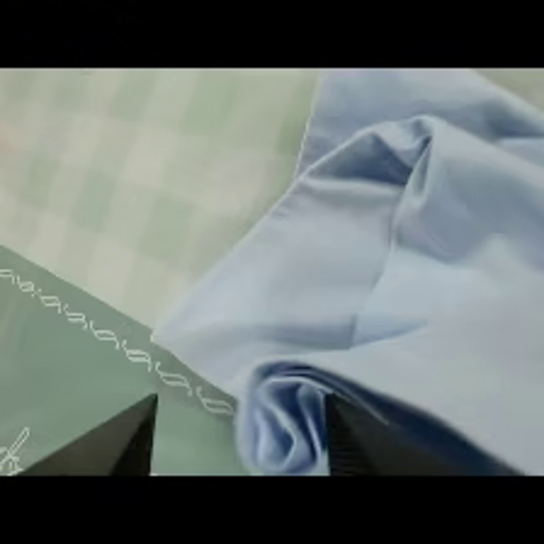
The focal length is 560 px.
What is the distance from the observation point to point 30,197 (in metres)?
0.449

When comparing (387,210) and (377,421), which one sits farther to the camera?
(387,210)

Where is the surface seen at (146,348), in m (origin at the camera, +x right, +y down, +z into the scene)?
(-0.054, 0.028, 0.334)

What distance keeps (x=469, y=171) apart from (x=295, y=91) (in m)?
0.108

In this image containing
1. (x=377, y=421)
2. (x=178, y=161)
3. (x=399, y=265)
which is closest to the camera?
(x=377, y=421)

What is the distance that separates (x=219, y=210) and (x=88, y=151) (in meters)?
0.148

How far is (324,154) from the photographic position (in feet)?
0.886

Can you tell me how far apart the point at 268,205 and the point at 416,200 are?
8.1cm

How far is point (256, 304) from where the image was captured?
0.282 metres

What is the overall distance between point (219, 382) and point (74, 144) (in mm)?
235

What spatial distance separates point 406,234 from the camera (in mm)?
239

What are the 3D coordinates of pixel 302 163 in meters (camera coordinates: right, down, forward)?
(0.033, -0.069, 0.278)

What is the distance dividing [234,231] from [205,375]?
79 mm

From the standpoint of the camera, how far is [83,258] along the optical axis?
389 millimetres

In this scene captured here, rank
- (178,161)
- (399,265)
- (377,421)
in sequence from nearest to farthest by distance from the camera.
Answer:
1. (377,421)
2. (399,265)
3. (178,161)

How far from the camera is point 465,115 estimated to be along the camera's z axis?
232 mm

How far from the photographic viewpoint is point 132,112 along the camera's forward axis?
37.7 centimetres

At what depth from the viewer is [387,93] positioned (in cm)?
25.5

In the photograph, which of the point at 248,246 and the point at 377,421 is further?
the point at 248,246

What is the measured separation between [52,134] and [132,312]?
0.186 m

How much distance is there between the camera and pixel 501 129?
22.3 centimetres

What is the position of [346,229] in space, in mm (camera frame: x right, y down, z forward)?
(52, -34, 261)
